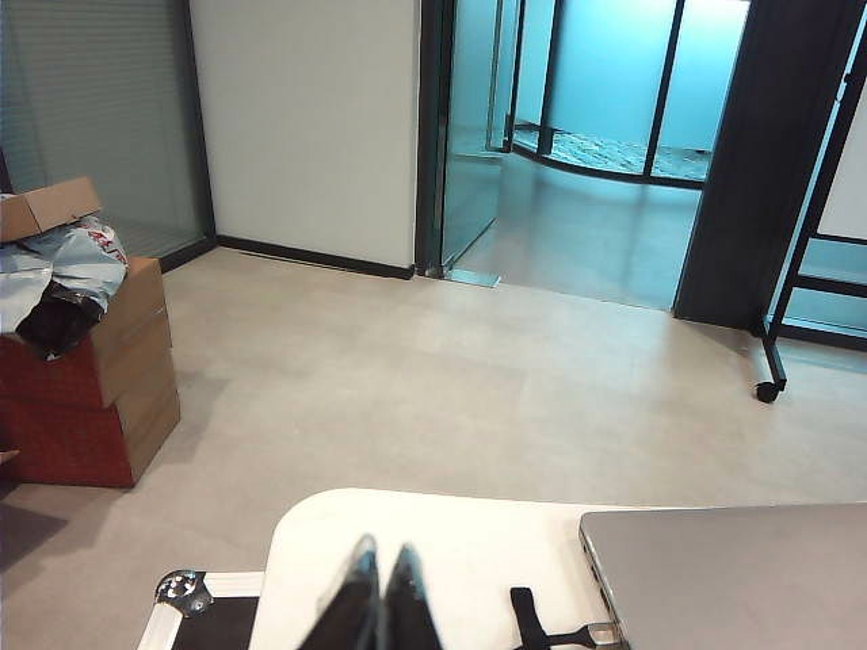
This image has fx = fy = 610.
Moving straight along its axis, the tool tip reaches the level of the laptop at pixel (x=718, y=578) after 7.5 in.
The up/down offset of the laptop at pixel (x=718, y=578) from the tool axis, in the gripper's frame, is 9.3 in down.
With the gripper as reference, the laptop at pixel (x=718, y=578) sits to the right.
